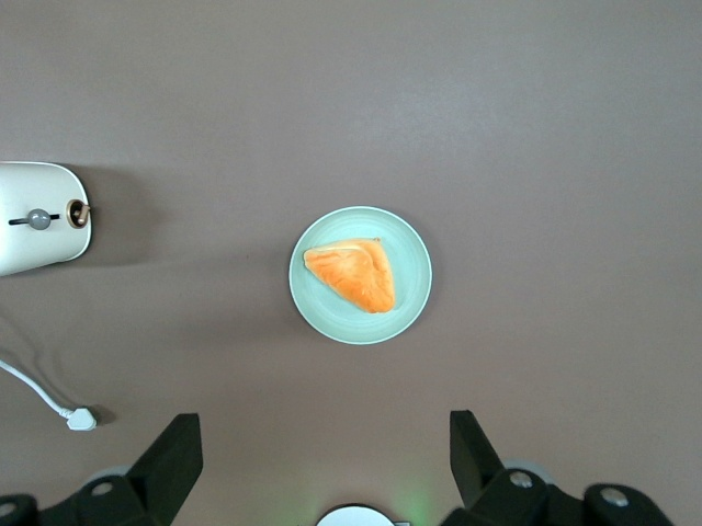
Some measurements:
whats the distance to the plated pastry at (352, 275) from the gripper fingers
I'd put it at 419 mm.
